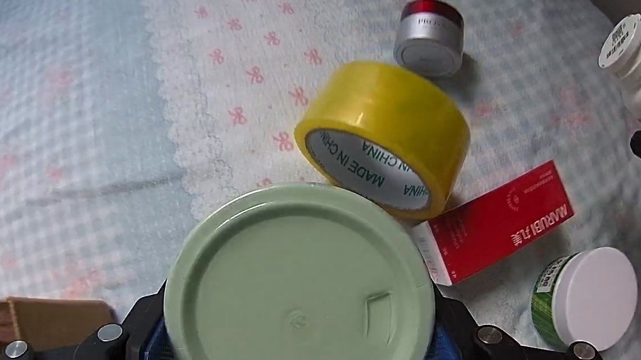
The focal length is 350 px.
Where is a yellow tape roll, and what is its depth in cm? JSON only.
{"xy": [382, 131], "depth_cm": 15.1}
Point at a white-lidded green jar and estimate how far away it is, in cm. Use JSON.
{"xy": [583, 295], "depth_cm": 15.1}
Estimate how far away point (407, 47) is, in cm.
23.3
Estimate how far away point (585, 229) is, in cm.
20.5
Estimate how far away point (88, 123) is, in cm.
26.3
